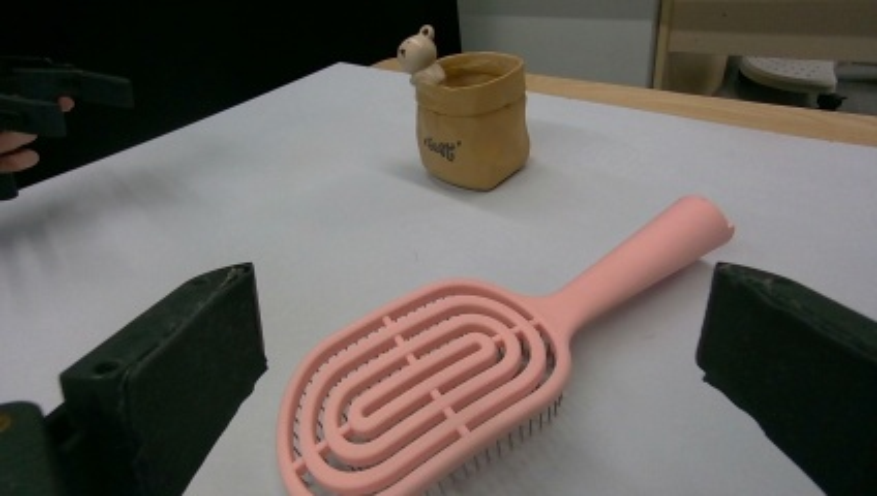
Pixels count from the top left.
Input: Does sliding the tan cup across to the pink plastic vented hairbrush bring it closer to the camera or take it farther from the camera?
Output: closer
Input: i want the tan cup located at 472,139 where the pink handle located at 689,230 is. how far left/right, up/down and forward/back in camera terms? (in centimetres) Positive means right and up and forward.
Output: (+9.5, -6.4, -8.9)
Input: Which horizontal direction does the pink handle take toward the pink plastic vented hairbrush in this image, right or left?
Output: left
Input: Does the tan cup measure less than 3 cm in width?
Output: nope
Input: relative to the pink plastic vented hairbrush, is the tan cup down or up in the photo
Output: up
